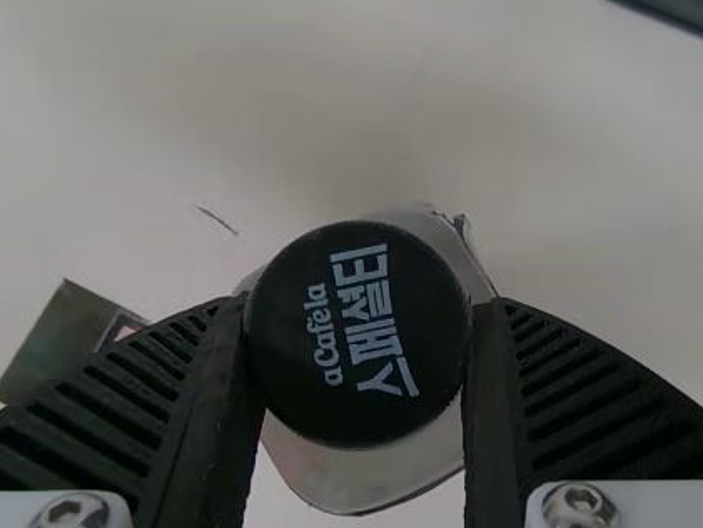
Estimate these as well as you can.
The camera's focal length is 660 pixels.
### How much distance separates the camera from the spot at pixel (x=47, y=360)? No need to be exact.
30 cm

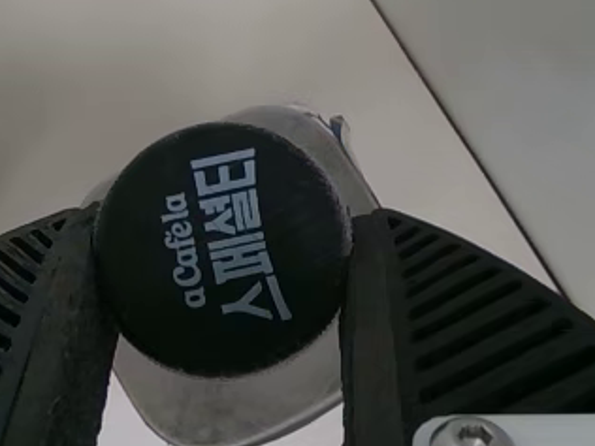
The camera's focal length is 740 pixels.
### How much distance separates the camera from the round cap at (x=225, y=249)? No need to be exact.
11 cm

